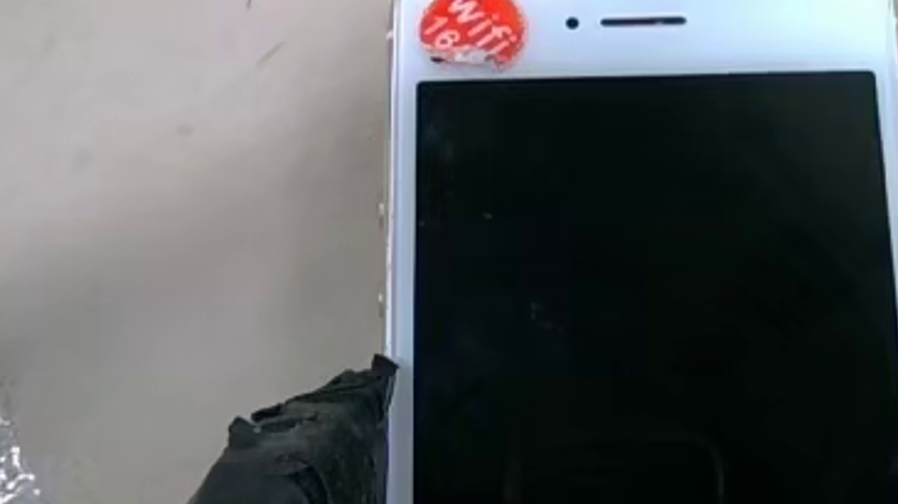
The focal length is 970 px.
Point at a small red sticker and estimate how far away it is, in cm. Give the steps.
Position in the image: (476, 23)
Edges: (423, 18), (525, 30)
Size in the image = sqrt((525 - 423)^2 + (30 - 18)^2) = 103 px
Physical size ≈ 1.2 cm
Distance from the camera = focal length * physical size / size in the image = 970 * 1.2 / 103 = 11.3 cm
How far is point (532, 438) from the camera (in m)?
0.099
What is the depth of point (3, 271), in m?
0.113
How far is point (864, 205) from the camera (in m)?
0.103
